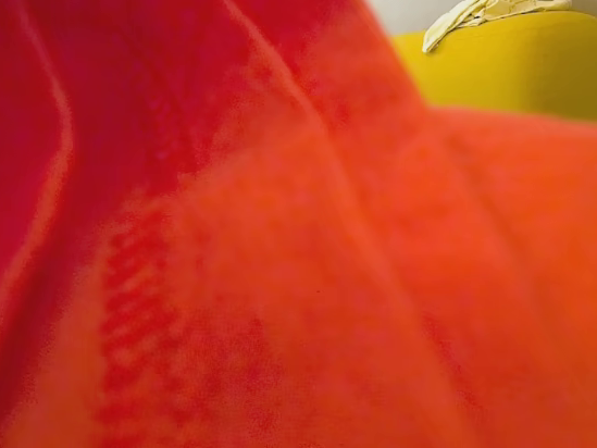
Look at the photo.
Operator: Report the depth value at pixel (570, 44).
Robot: approx. 1.054 m
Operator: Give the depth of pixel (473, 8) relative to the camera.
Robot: approx. 1.241 m
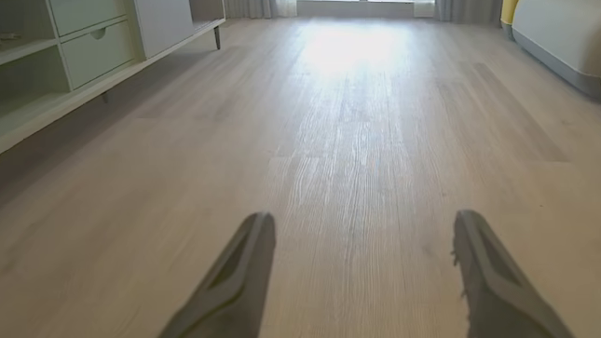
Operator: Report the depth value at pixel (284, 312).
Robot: approx. 0.815 m
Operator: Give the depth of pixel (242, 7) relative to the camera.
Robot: approx. 3.491 m
